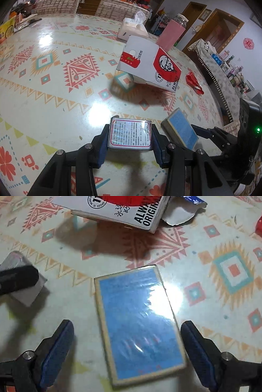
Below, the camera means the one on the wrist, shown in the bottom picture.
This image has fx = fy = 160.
How wide is the flat blue box at (x=140, y=323) from the gripper's point of view (meters)? Digits only.
0.054
Tell me the distance from the camera to the flat blue box at (x=140, y=323). In meters, please. Digits only.
0.112
